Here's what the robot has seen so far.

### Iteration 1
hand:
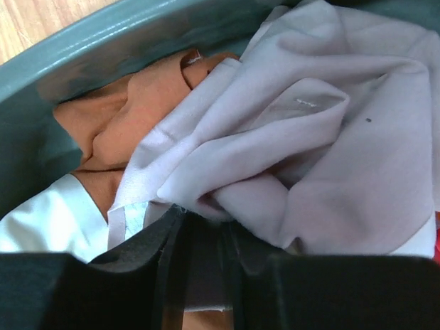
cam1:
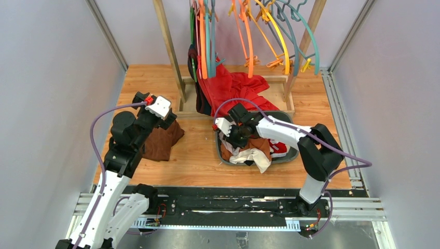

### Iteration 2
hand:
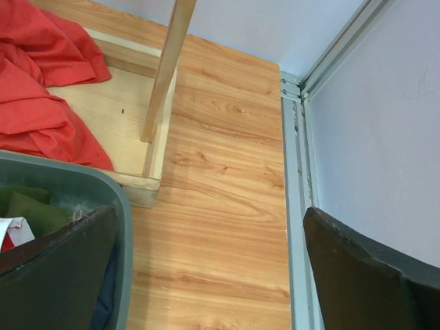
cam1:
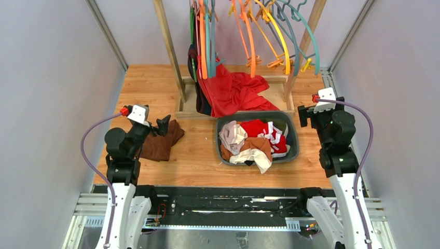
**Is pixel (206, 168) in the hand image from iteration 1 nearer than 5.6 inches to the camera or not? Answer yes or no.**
yes

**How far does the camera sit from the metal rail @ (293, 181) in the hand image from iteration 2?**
Roughly 22.5 inches from the viewpoint.

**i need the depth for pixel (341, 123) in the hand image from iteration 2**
Somewhere near 23.1 inches.

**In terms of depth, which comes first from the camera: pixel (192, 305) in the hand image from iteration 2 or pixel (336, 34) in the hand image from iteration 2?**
pixel (192, 305) in the hand image from iteration 2

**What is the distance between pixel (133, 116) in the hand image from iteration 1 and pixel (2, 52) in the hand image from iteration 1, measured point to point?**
The distance is about 3.2 inches.

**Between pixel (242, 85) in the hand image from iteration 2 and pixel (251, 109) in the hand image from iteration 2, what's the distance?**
Best guess: 2.2 inches.

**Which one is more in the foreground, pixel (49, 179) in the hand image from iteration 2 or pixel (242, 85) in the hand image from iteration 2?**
Pretty sure it's pixel (49, 179) in the hand image from iteration 2.

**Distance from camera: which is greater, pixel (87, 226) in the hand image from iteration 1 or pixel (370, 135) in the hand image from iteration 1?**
Farther: pixel (87, 226) in the hand image from iteration 1

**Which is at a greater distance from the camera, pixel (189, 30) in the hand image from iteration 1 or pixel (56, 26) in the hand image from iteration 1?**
pixel (56, 26) in the hand image from iteration 1

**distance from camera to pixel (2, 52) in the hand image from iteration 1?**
Maybe 5.9 inches.

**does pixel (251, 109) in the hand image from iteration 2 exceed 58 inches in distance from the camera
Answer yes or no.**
no

